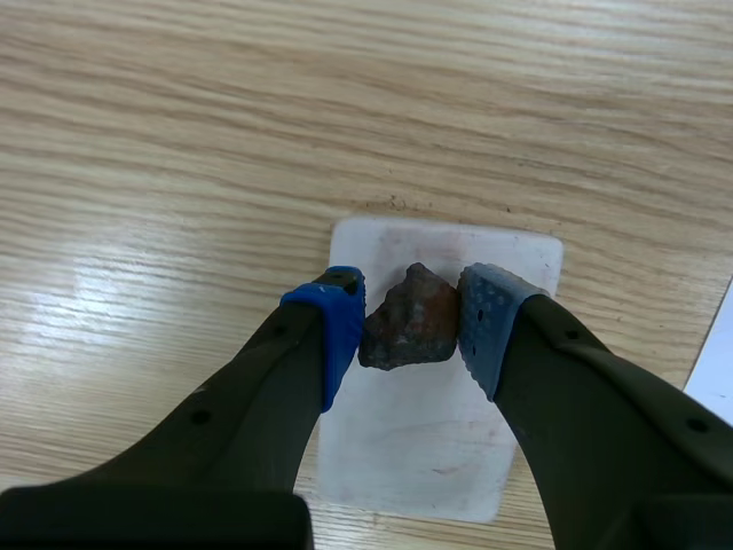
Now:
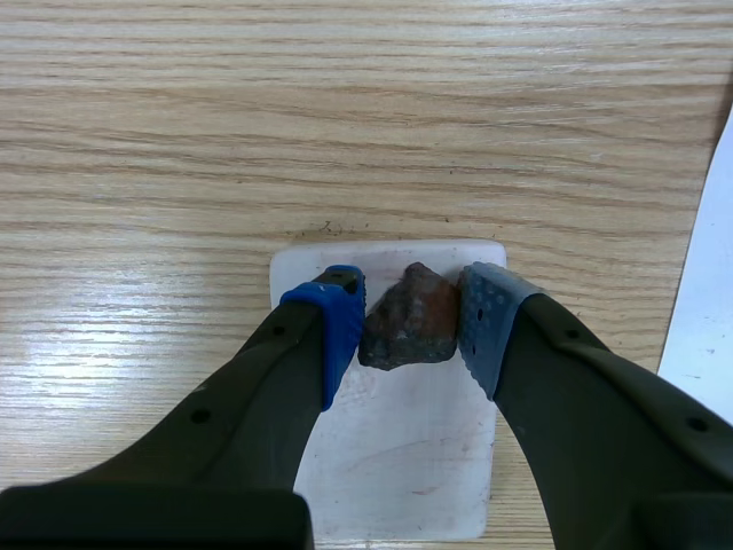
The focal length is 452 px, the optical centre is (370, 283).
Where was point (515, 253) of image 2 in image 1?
[569, 252]
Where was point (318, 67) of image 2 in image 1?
[411, 44]
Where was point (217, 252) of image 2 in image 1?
[279, 212]
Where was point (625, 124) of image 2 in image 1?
[697, 140]
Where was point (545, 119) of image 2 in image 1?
[620, 125]
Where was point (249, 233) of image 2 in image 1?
[314, 197]
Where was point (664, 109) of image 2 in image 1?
out of view
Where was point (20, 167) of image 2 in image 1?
[102, 103]
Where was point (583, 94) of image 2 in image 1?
[661, 105]
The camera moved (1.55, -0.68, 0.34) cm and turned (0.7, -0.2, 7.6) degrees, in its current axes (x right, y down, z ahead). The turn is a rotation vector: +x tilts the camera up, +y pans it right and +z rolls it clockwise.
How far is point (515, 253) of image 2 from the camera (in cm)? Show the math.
In image 1: (569, 252)
Lens distortion: small
With the camera's turn undone = (569, 252) rotated by (-0.7, 0.2, -7.6) degrees = (565, 231)
Shift in x = 565 − 515 = 50 px
Pixels from centre = 565 − 370 = 195 px
Depth = (focal length × move right − pixels from centre × move ahead) ÷ shift = (452 × 1.55 − 195 × 0.34) ÷ 50 = (700.6 − 66.3) ÷ 50 = 634.3 ÷ 50 = 12.7 cm
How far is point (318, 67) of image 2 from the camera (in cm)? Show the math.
In image 1: (411, 44)
Lens distortion: small
With the camera's turn undone = (411, 44) rotated by (-0.7, 0.2, -7.6) degrees = (381, 48)
Shift in x = 381 − 318 = 63 px
Pixels from centre = 381 − 370 = 11 px
Depth = (focal length × move right − pixels from centre × move ahead) ÷ shift = (452 × 1.55 − 11 × 0.34) ÷ 63 = (700.6 − 3.74) ÷ 63 = 696.86 ÷ 63 = 11.1 cm
